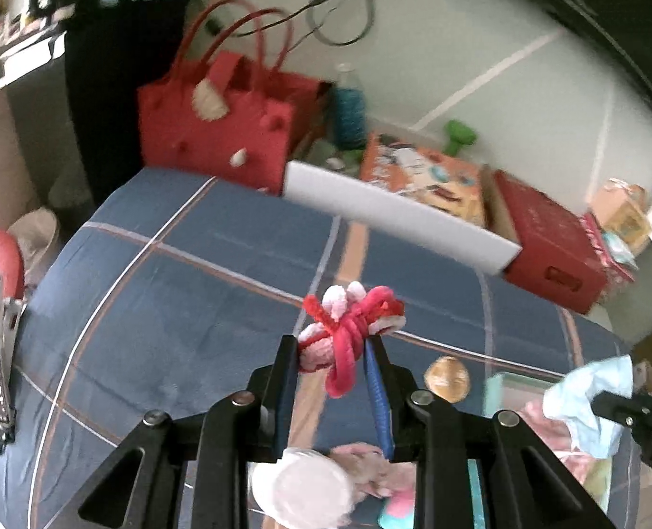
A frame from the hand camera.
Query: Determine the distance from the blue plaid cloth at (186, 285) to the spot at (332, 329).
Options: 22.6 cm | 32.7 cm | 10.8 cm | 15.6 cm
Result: 22.6 cm
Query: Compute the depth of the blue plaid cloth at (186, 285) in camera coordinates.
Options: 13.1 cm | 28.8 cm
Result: 28.8 cm
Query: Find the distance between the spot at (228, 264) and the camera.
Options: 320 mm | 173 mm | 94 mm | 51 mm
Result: 320 mm
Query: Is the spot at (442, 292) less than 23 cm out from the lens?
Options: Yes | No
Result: No
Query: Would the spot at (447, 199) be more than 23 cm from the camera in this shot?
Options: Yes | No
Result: Yes
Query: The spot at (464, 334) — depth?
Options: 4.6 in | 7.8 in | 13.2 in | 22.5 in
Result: 13.2 in
